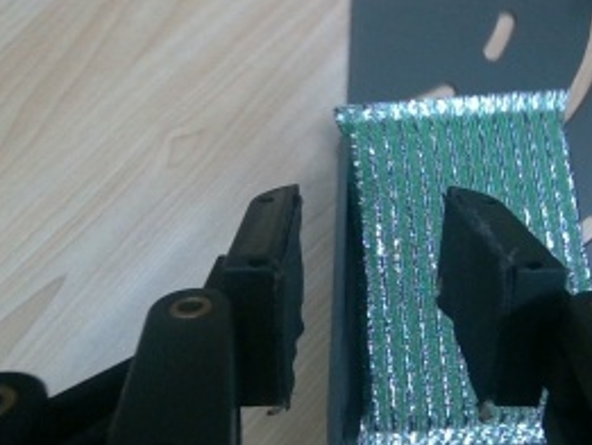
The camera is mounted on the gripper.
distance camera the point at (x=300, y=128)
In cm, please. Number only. 21.6
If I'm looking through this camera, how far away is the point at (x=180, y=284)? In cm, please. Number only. 20.7
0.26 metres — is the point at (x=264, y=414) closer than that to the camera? Yes.
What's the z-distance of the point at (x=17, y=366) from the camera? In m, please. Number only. 0.207
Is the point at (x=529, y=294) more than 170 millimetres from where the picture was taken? No.
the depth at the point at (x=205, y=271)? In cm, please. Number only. 20.7
